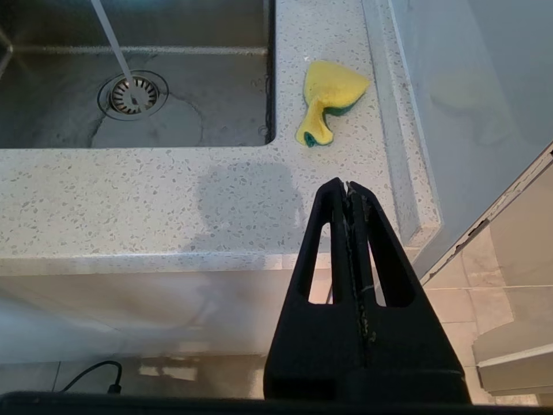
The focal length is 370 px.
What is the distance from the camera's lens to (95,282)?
13.21 inches

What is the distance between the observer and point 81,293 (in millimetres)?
361

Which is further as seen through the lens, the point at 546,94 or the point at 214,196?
the point at 214,196

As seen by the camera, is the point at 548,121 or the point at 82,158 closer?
the point at 548,121

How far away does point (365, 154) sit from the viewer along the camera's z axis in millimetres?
315

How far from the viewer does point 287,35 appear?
394 millimetres

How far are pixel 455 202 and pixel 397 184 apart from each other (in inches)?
2.57

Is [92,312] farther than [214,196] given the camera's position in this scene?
Yes

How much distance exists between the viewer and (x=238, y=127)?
60.7 cm

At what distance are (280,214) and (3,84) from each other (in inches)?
24.62

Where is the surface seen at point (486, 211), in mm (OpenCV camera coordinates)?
(117, 2, 196)

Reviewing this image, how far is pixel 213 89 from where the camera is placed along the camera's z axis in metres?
0.650

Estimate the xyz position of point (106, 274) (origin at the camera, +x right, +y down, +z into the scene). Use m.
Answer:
(-0.141, 0.056, 0.323)

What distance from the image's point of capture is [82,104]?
0.641m

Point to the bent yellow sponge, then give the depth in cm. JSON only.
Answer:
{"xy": [329, 98], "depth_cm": 32.2}

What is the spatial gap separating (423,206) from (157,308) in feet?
0.970

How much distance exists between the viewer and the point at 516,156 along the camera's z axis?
0.167m

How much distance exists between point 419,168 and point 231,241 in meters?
0.148
